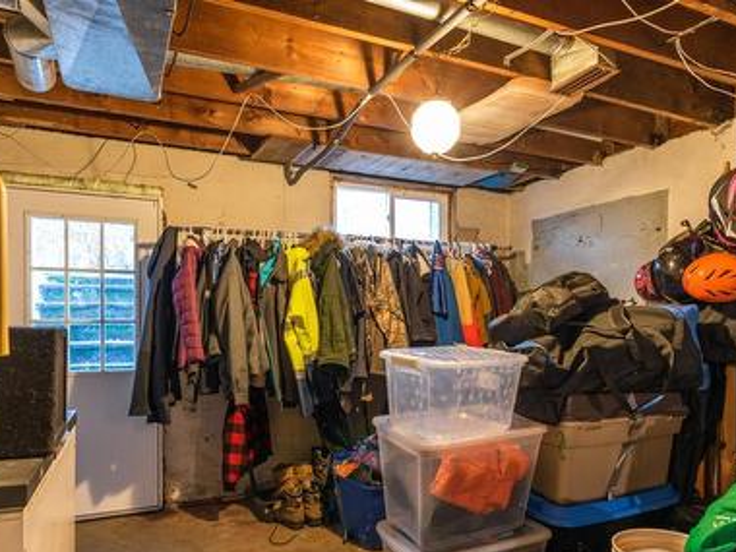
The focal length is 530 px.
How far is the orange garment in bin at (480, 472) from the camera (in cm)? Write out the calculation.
Edges: (434, 475), (526, 475)
Physical span ≈ 31.0 cm
Span in the image = 526 − 434 = 92 px
Depth = focal length × physical span / span in the image = 530 × 31.0 / 92 = 178.6 cm
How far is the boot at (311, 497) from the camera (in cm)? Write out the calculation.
Edges: (307, 463), (315, 525)
Physical span ≈ 36.3 cm
Span in the image = √((315 − 307)² + (525 − 463)²) = 63 px
Depth = focal length × physical span / span in the image = 530 × 36.3 / 63 = 305.4 cm
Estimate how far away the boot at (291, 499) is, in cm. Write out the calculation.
Edges: (289, 465), (289, 526)
Physical span ≈ 35.8 cm
Span in the image = 526 − 465 = 61 px
Depth = focal length × physical span / span in the image = 530 × 35.8 / 61 = 311.0 cm
